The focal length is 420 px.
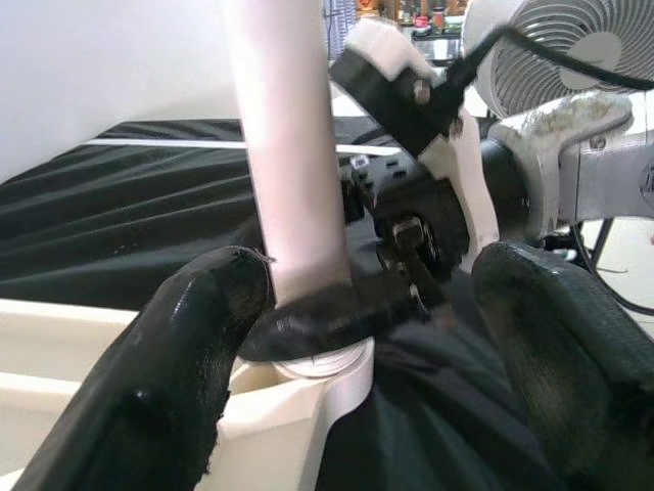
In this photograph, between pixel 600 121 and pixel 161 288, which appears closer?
pixel 161 288

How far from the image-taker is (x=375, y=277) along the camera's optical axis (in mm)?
165

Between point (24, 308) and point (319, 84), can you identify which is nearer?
point (319, 84)

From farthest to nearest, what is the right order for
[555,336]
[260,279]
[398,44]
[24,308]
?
1. [24,308]
2. [398,44]
3. [260,279]
4. [555,336]

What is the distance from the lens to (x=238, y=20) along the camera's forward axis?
13.1cm

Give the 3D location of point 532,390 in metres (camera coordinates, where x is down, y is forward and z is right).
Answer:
(0.026, 0.074, 0.036)

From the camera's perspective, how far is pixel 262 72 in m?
0.14

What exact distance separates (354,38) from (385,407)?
18.8 centimetres

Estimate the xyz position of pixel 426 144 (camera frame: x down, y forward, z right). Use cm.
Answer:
(-3.6, 15.0, 3.4)

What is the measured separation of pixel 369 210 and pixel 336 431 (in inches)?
4.92

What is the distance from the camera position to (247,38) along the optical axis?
133mm

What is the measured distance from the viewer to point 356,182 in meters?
0.19

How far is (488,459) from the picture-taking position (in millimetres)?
209

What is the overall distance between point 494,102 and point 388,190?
428mm

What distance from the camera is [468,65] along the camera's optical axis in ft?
0.47

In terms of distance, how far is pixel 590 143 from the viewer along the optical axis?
0.18 metres

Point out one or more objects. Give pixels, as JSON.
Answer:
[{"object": "fan", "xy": [557, 46]}]

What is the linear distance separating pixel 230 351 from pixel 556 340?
0.06 meters
